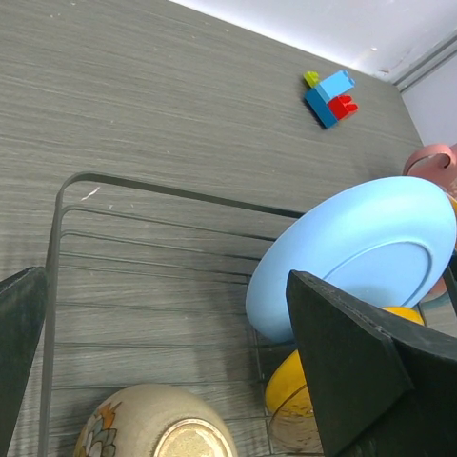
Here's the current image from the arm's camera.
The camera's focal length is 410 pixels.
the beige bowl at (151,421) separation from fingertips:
14.3 cm.
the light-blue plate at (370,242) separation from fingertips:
21.8 cm.
